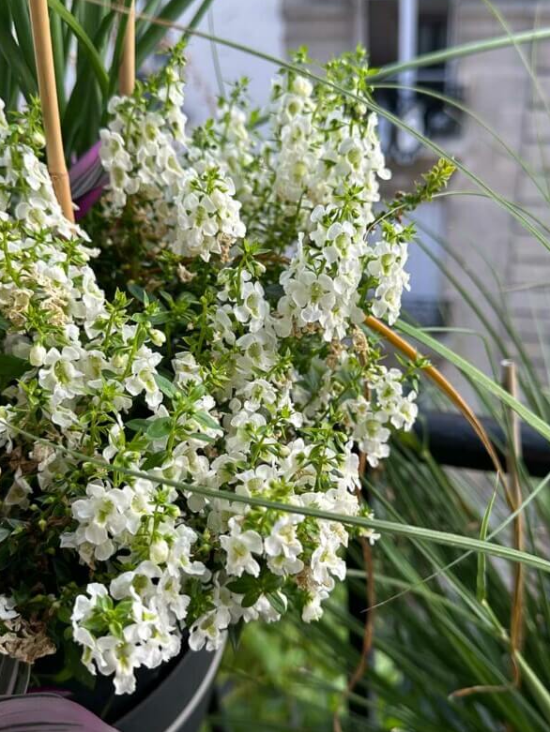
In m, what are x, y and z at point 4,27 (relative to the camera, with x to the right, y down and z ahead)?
(-0.15, -0.19, 0.43)

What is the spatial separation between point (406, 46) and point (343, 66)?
3.38 metres

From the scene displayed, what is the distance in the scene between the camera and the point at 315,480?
360mm

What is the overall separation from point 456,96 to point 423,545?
11.6ft

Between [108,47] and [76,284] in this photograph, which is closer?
[76,284]

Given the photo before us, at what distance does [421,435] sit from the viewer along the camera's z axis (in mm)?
609

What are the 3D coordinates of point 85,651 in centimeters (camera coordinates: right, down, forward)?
(-7, 11, 30)

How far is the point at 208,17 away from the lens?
551 millimetres

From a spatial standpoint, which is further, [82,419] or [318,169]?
[318,169]

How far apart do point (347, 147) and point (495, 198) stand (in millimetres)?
89

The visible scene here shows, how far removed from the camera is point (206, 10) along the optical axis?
1.68 feet

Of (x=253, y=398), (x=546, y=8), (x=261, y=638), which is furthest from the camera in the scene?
(x=546, y=8)

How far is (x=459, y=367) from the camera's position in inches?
15.1

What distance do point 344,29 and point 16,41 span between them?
353cm

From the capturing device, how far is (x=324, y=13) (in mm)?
3599

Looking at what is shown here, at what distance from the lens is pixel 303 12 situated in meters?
3.63

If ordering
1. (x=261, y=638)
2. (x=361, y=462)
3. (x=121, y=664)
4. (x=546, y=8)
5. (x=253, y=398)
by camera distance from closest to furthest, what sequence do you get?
1. (x=121, y=664)
2. (x=253, y=398)
3. (x=361, y=462)
4. (x=261, y=638)
5. (x=546, y=8)

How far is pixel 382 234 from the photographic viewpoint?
387mm

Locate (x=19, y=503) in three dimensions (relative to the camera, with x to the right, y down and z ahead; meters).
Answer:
(-0.12, 0.07, 0.37)

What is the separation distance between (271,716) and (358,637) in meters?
0.46

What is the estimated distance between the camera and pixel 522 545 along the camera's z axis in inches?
18.1

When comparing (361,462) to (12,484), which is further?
(361,462)

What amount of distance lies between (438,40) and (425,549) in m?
3.68
